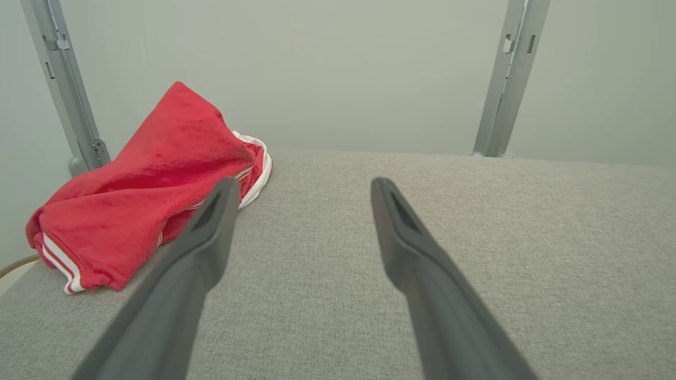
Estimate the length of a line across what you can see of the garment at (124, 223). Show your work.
Physical span ≈ 19.9 cm
Endpoints: (66, 277), (228, 128)
Apparent span = √((228 - 66)² + (277 - 128)²) = 220 px
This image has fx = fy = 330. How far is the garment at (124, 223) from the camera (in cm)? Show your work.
Depth = focal length · physical span / apparent span = 330 · 19.9 / 220 = 29.8 cm
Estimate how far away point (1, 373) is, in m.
0.221
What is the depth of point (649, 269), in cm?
26.6
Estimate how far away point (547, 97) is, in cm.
69.8
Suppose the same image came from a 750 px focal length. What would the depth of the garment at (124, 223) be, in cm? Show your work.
Depth = focal length · physical span / apparent span = 750 · 19.9 / 220 = 67.8 cm
